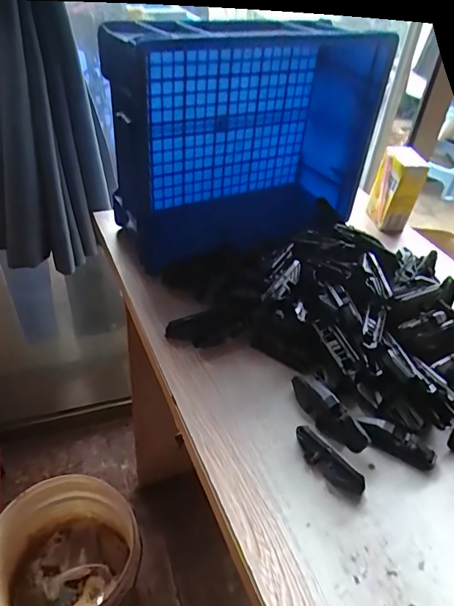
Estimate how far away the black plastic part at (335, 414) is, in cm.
42.8
